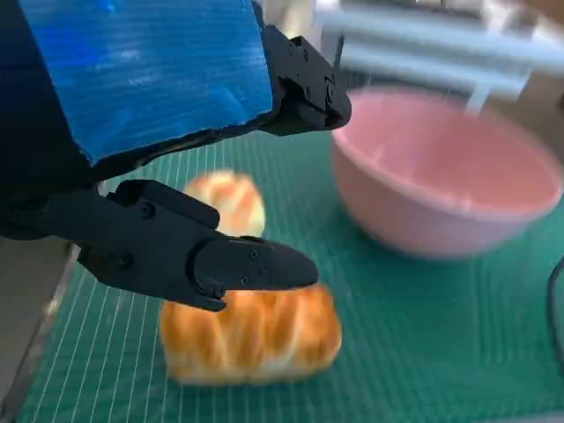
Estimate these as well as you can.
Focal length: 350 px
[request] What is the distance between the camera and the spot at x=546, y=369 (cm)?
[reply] Roughly 25.3 centimeters.
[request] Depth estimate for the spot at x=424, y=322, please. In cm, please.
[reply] Roughly 26.9 centimeters.
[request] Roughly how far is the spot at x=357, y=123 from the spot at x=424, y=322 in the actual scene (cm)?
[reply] Roughly 20.0 centimeters.
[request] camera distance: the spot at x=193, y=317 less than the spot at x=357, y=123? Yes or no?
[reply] Yes.
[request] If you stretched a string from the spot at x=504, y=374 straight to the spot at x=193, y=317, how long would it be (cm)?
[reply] Roughly 22.4 centimeters.
